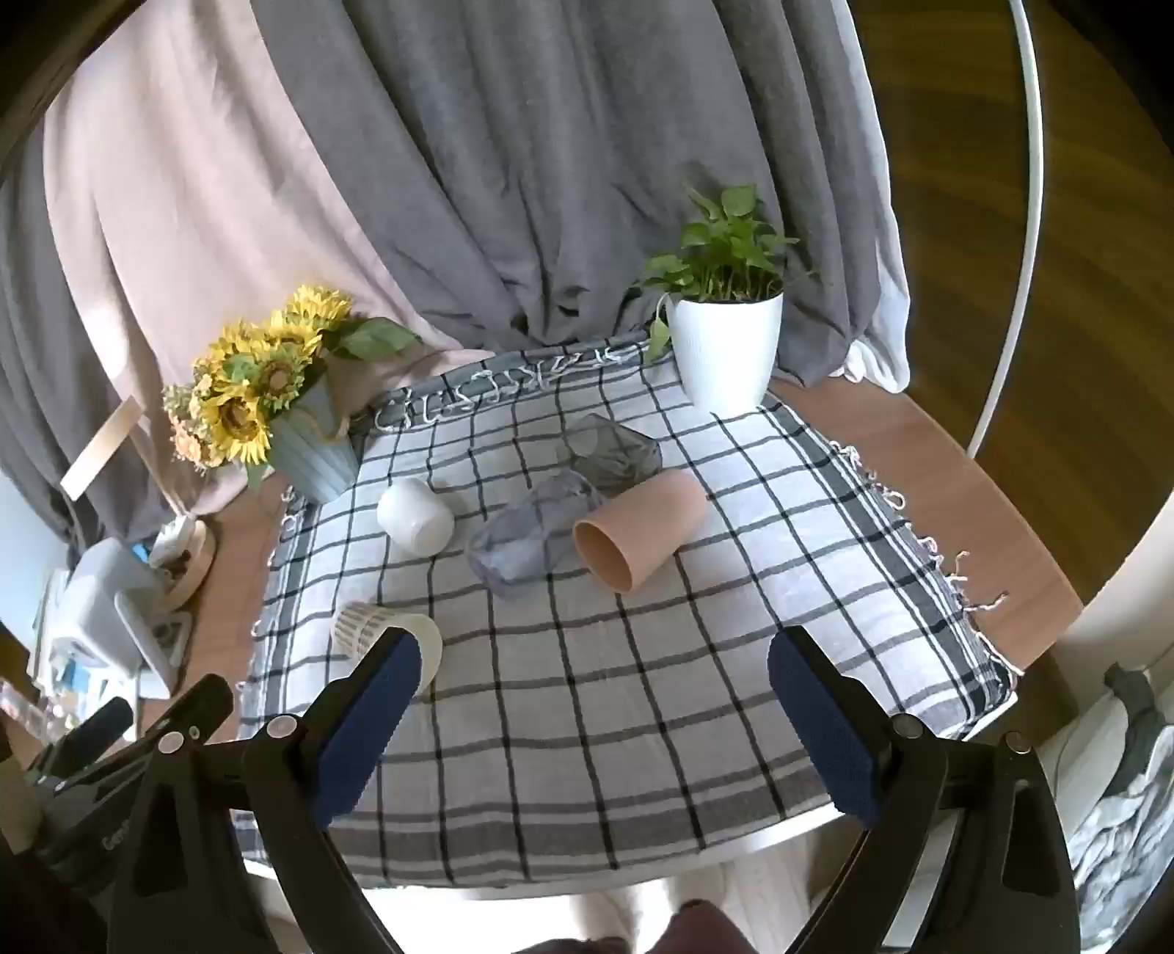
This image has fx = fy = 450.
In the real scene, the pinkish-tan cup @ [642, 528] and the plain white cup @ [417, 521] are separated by 21.8 centimetres, point to point.
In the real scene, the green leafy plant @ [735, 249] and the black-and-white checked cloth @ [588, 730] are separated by 44.5 centimetres, point to point.
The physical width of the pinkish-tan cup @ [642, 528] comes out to 6.5 centimetres.
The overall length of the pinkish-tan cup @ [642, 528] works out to 12.3 centimetres.
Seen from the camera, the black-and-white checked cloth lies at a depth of 30.6 centimetres.
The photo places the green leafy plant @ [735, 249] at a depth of 37.6 centimetres.
